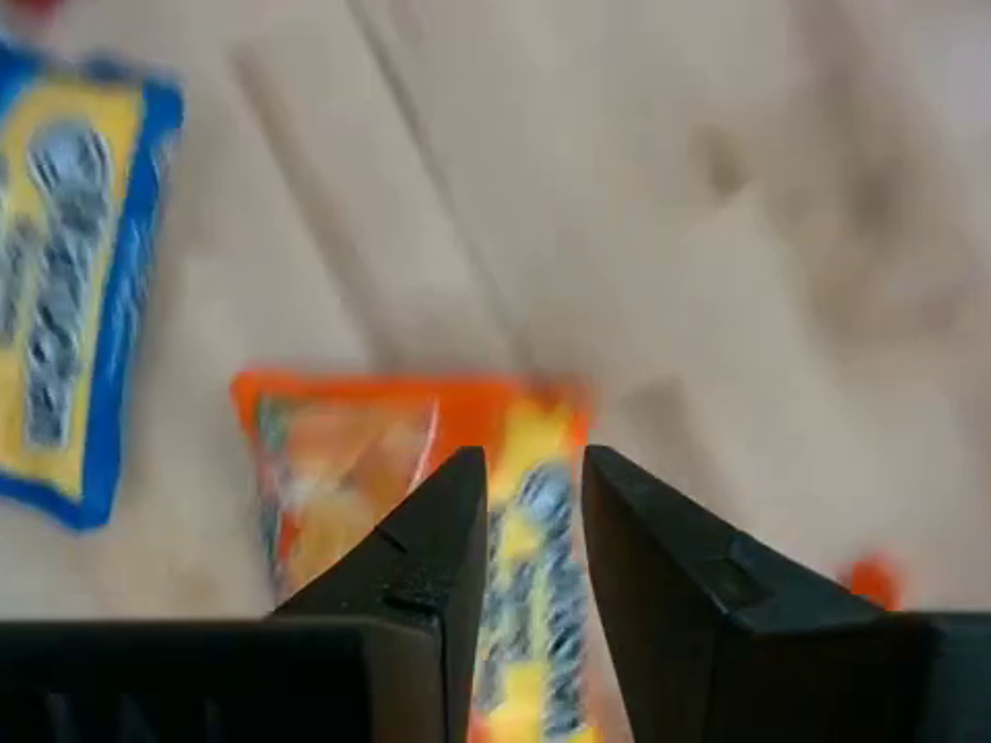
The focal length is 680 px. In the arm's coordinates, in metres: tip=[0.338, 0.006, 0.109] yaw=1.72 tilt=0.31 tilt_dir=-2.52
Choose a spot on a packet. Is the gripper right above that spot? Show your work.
Packet: at (1, 147)
Where the gripper would land: (567, 402)
Gap right in the image ≈ -0.154 m
Gap up in the image ≈ 0.073 m
Image right, in the arm's axes = (cos(yaw), sin(yaw)) = (cos(1.72), sin(1.72)) = (-0.149, 0.989)
Image up, in the arm's axes = (-sin(yaw), cos(yaw)) = (-0.989, -0.149)
Move = gap right × image right + gap up × image up = -0.154 × (-0.149, 0.989) + 0.073 × (-0.989, -0.149) = (-0.049, -0.163) m
Target = tip + move = (0.338, 0.006) + (-0.049, -0.163) = (0.289, -0.157) m
Length of the move = √((-0.049)² + (-0.163)²) = 0.170 m
Lined up (within 0.02 m)? 0.170 ≥ 0.02, so no
